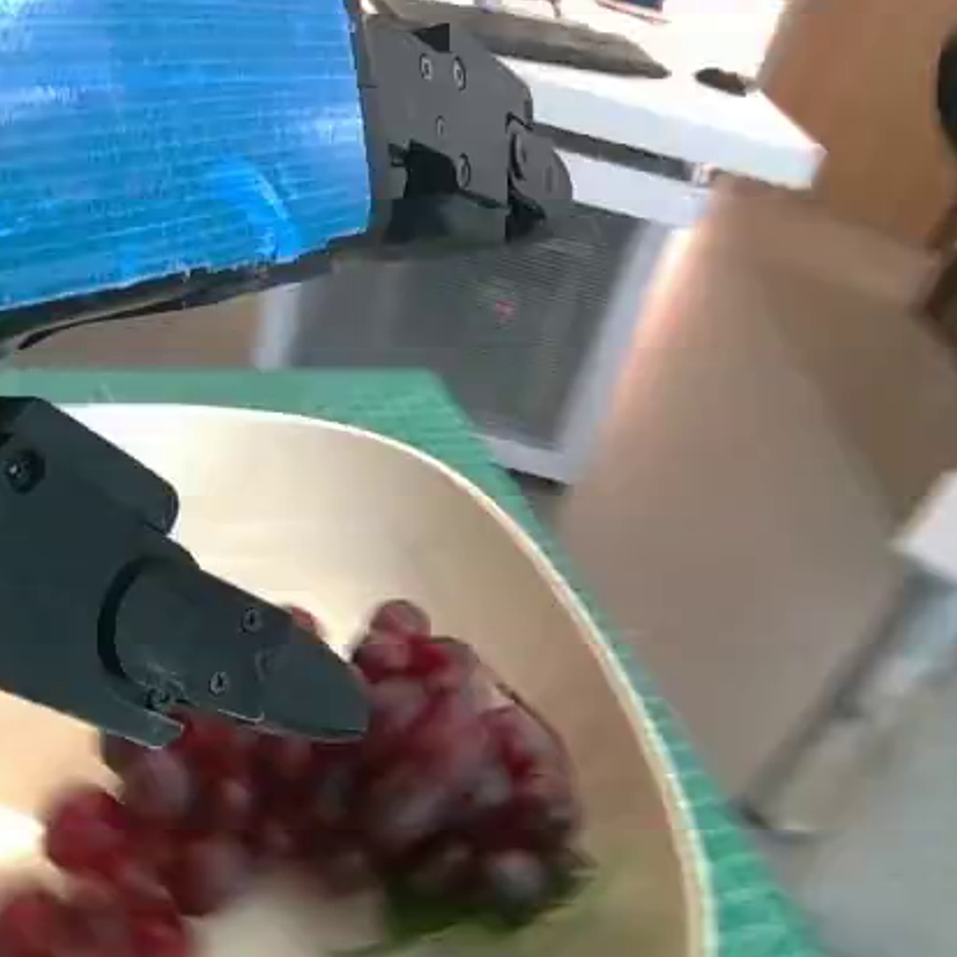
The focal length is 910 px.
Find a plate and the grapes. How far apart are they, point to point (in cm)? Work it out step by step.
Plate: pixel (339, 492), depth ≈ 31.6 cm
Grapes: pixel (408, 782), depth ≈ 21.4 cm
Difference across the image ≈ 6.5 cm
Depth difference = 31.6 − 21.4 = 10.2 cm
Distance = √(difference across the image² + depth difference²) = √(6.5² + 10.2²) = 12.1 cm
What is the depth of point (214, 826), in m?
0.207
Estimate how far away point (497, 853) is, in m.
0.216
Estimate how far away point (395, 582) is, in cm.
31.5
